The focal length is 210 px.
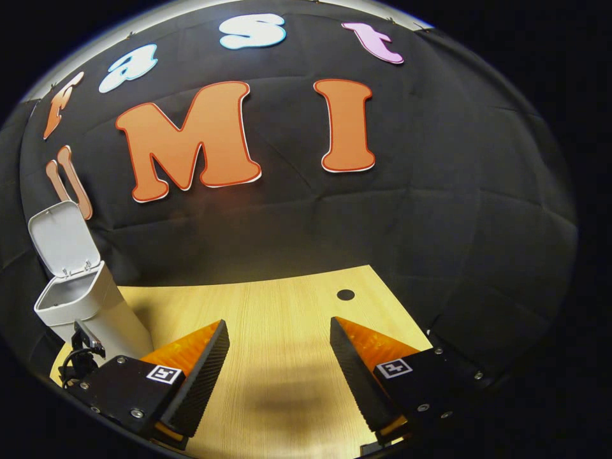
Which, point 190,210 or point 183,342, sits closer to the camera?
point 183,342

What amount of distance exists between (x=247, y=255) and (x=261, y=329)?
0.25 metres

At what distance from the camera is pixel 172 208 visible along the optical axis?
1.518ft

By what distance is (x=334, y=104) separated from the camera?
430mm

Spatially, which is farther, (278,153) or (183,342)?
(278,153)

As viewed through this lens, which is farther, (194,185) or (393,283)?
(393,283)

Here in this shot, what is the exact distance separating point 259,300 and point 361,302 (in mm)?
308

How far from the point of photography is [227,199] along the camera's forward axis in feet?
1.61

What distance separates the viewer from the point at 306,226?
0.58m

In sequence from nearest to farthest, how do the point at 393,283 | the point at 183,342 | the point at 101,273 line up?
the point at 183,342
the point at 101,273
the point at 393,283

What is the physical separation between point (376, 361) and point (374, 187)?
558 millimetres

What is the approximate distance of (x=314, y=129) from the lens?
453mm

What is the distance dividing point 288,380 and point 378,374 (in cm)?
39.8

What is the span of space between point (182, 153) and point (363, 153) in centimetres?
46.6

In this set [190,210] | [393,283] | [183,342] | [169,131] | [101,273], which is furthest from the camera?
[393,283]

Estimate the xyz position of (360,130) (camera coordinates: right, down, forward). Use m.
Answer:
(0.156, -0.297, 0.480)

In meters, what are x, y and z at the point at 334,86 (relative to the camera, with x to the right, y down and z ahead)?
(0.094, -0.415, 0.405)

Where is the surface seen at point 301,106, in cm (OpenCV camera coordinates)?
(0.3, -33.8, 41.6)

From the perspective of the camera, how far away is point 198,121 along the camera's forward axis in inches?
14.62

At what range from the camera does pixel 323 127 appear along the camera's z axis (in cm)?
45.6

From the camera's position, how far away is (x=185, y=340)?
9.6 cm

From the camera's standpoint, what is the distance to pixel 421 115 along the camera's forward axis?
1.561 feet

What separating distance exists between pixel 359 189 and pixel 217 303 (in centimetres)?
57.4
